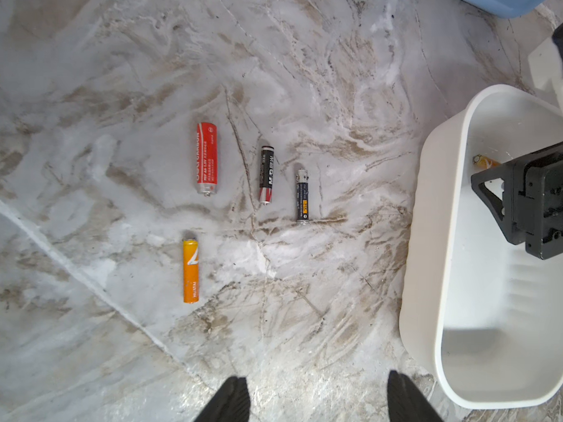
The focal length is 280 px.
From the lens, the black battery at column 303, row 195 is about 9.2 in away.
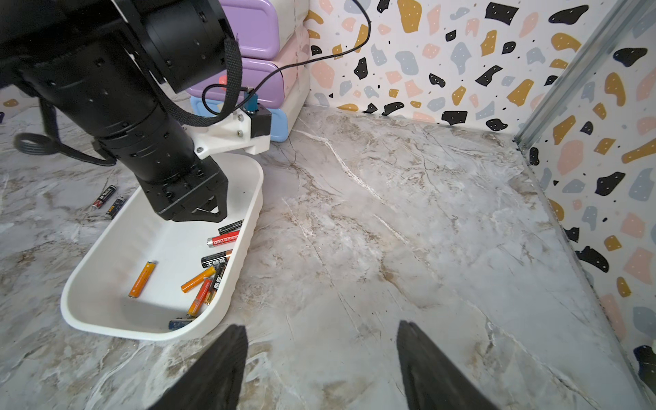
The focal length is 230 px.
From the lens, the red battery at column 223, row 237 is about 13.1 in away.
